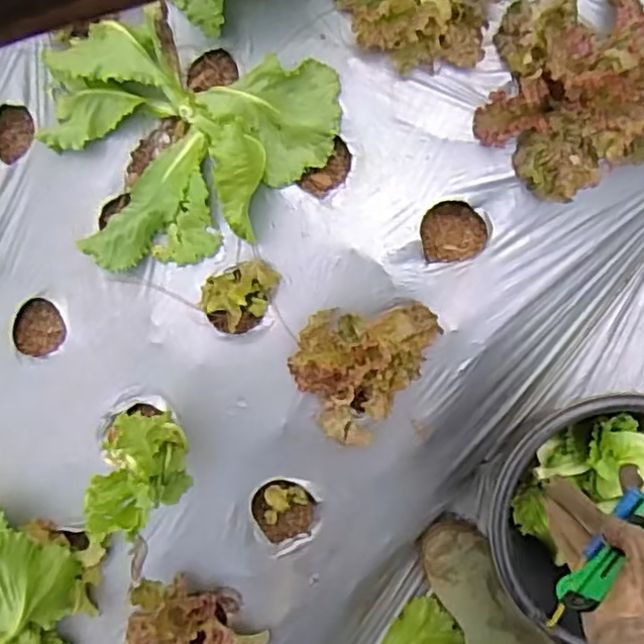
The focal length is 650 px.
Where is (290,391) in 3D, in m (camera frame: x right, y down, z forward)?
(-0.038, 0.083, 0.789)

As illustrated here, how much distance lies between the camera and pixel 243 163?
2.283 feet

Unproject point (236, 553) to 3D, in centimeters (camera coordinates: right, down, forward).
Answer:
(-10.5, 28.6, 80.9)

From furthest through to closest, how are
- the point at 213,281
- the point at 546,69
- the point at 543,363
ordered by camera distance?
1. the point at 543,363
2. the point at 213,281
3. the point at 546,69

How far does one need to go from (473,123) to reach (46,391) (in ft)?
2.01

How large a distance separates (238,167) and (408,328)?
25.5cm

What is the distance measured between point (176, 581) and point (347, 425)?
28.5 cm

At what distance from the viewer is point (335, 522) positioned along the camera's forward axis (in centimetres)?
81.6

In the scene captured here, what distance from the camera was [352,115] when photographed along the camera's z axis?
0.76 meters

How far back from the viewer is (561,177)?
732 mm

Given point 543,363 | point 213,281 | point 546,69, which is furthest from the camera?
point 543,363

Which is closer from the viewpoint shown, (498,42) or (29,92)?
(498,42)

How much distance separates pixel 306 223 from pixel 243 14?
0.851 feet

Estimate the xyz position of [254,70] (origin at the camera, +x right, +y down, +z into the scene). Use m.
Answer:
(-0.077, -0.290, 0.753)

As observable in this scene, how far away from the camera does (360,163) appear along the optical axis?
0.76 metres

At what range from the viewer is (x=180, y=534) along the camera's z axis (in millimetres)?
808

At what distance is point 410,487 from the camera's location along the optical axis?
32.52 inches

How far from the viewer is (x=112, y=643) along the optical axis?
81.0cm

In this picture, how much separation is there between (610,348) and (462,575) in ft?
1.18

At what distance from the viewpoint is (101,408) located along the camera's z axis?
80.9 cm

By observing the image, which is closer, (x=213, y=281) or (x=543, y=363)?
(x=213, y=281)

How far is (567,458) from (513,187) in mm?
325
